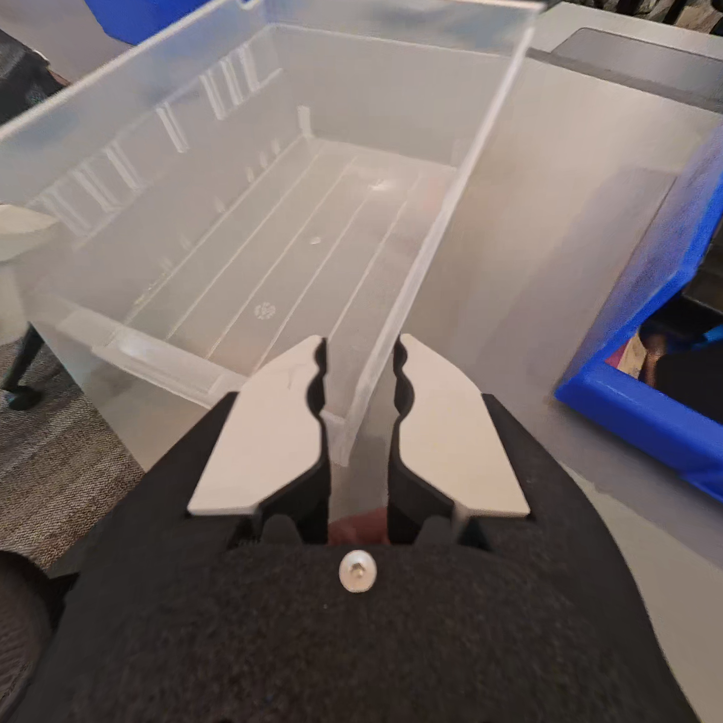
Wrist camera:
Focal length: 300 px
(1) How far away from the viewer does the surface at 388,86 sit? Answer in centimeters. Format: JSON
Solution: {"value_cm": 25}
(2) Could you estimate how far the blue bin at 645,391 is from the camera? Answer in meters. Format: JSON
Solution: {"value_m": 0.13}
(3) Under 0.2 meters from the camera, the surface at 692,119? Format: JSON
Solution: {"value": false}
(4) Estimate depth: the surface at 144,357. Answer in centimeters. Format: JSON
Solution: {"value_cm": 15}
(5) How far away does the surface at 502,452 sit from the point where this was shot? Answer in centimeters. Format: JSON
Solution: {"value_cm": 7}
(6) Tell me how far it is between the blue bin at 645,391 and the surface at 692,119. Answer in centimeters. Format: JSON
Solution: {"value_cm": 37}
